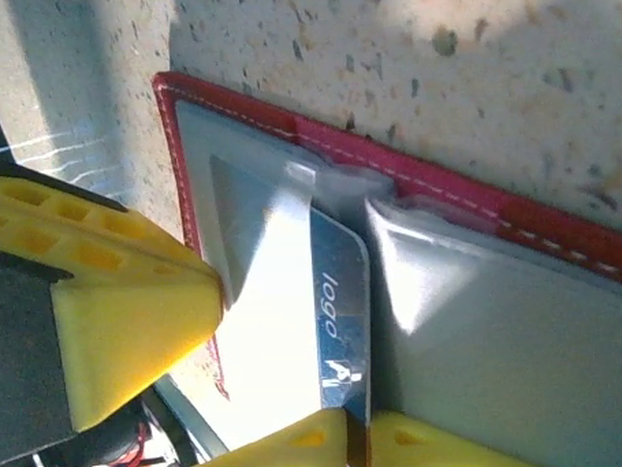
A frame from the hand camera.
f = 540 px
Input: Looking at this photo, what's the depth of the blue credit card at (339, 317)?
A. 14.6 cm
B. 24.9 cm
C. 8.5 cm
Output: C
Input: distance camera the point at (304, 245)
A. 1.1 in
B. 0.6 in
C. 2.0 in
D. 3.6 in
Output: D
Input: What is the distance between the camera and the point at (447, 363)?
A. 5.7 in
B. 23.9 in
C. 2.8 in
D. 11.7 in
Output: C
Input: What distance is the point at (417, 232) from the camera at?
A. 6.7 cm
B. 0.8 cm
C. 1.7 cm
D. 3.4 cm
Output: A
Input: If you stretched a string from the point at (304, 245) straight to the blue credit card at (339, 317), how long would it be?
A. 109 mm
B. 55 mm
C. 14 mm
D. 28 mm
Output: C
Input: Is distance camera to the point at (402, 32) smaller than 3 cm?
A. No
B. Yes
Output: A
